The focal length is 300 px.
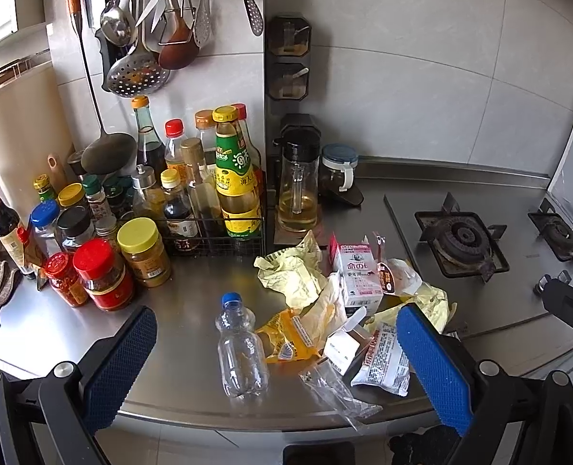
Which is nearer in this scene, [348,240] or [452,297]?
[452,297]

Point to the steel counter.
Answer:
(191, 279)

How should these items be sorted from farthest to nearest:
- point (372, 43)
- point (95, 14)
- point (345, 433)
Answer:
point (345, 433)
point (372, 43)
point (95, 14)

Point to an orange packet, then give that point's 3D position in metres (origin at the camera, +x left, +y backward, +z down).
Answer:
(288, 337), at (-0.003, -0.385, 0.144)

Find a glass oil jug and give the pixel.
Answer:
(297, 184)

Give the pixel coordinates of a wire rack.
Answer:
[220, 243]

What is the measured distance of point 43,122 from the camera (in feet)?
1.363

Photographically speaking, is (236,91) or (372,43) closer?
(236,91)

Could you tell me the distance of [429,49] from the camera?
532 millimetres

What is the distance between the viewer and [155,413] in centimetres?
32.4

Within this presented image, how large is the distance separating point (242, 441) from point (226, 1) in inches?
39.39

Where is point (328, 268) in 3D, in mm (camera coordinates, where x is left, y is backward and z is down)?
(-77, -528, 66)

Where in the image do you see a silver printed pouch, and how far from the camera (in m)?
(380,358), 0.351 m

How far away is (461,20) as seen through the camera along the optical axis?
1.542ft

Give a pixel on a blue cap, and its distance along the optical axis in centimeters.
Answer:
(232, 299), 42.7 centimeters

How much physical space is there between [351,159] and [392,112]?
0.596 ft

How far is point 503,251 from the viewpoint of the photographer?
55.1cm

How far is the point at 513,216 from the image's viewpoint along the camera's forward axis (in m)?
0.652

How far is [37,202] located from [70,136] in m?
0.172

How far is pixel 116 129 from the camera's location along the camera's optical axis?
0.500 meters

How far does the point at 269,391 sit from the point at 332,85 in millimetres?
617

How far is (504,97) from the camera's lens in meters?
0.598

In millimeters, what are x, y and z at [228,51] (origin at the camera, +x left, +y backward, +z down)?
(98, -435, -312)
